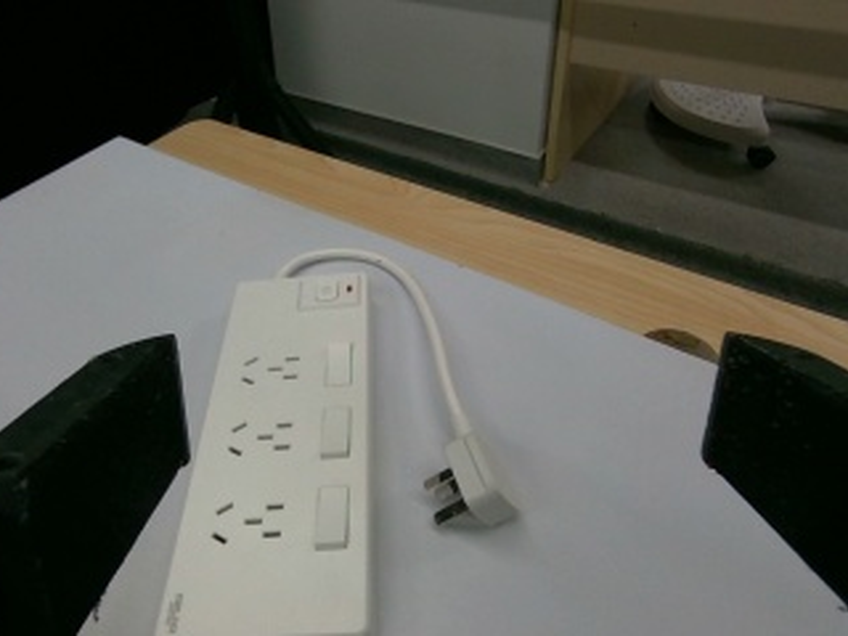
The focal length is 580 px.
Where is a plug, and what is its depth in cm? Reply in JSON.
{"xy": [470, 483], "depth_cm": 25.2}
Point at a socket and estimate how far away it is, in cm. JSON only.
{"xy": [271, 557], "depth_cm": 24.3}
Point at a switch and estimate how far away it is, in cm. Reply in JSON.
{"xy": [329, 533], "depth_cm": 24.8}
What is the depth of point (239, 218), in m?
0.468
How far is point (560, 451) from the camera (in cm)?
29.5
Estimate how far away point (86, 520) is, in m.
0.068
